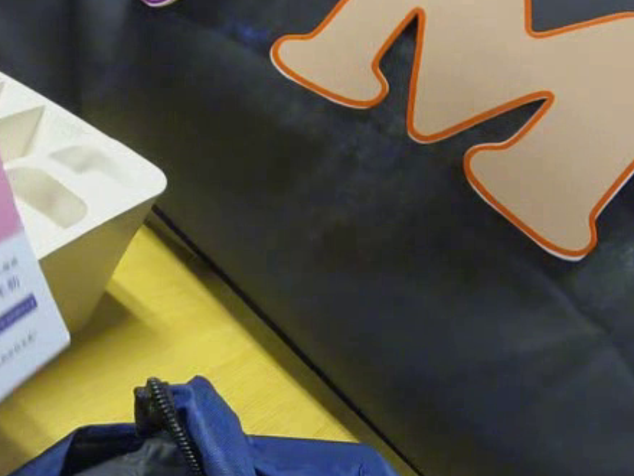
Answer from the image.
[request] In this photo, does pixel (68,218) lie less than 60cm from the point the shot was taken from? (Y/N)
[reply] Y.
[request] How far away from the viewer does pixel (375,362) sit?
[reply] 52.2cm.
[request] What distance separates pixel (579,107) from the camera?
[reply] 34.3cm.
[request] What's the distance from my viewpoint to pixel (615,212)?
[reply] 35.7cm.
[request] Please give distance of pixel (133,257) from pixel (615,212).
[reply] 57.2cm.
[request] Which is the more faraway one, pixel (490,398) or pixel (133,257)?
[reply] Pixel (133,257).
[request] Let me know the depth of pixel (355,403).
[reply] 55.5cm.
